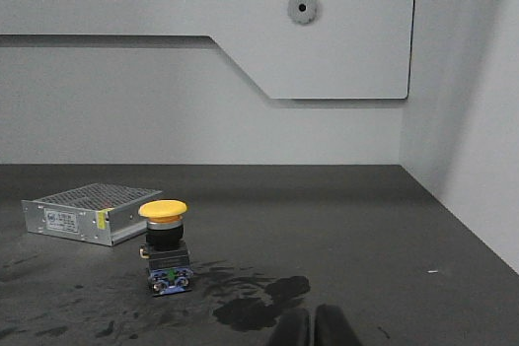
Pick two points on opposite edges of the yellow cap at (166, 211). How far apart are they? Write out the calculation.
True size ≈ 3.7 cm
Opposite edges: (138, 211), (185, 211)
Size in the image = 185 − 138 = 47 px
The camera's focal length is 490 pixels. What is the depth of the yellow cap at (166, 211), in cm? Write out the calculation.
Depth = focal length × true size / size in the image = 490 × 3.7 / 47 = 38.6 cm
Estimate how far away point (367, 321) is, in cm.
37.7
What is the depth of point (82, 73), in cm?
96.3
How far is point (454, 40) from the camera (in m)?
0.670
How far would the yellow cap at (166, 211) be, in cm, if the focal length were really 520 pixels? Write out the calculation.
Depth = focal length × true size / size in the image = 520 × 3.7 / 47 = 40.9 cm
